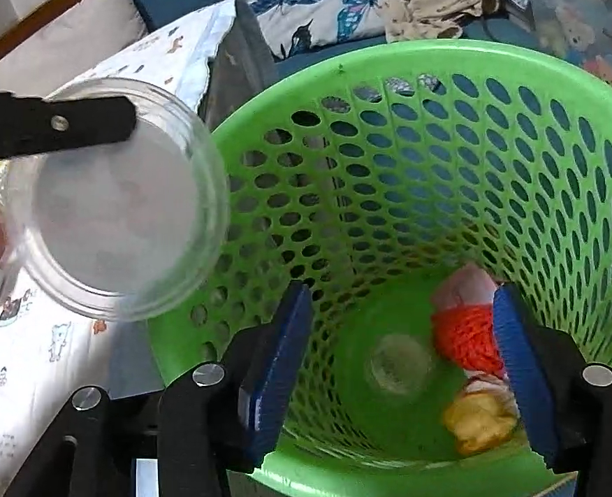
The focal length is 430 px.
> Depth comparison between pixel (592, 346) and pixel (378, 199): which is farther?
Pixel (378, 199)
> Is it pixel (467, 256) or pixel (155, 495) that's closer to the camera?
Pixel (155, 495)
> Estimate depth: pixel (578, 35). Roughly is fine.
About 499 millimetres
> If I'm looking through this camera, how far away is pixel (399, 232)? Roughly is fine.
About 379 millimetres
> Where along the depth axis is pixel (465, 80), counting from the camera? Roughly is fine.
About 255 millimetres
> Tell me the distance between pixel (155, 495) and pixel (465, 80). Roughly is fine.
About 292 millimetres
